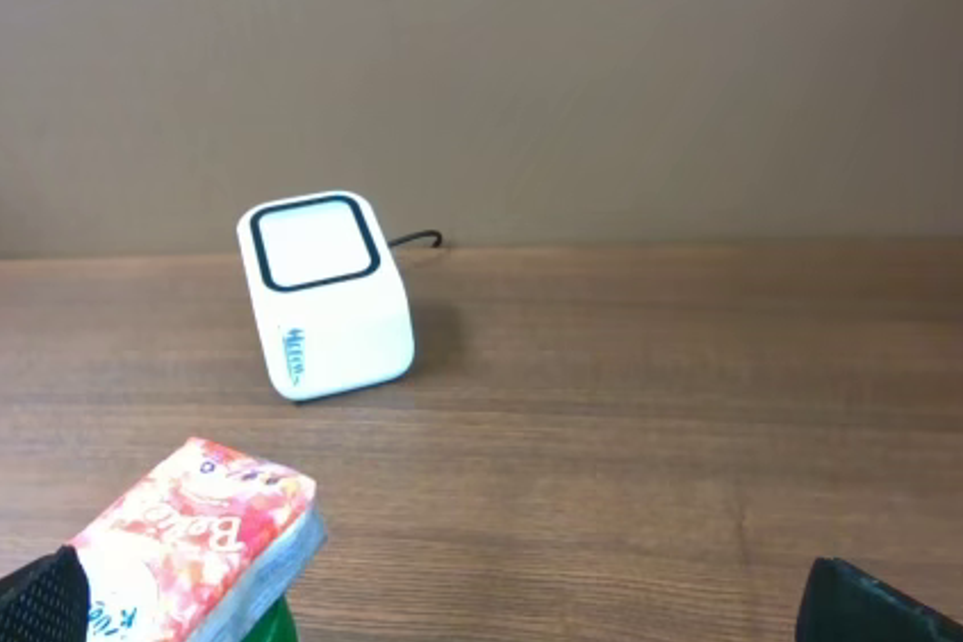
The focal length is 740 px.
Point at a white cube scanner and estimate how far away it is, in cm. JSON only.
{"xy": [326, 290], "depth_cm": 43.2}
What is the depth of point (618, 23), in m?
0.52
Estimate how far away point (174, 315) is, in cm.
56.5
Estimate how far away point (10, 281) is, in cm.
65.4
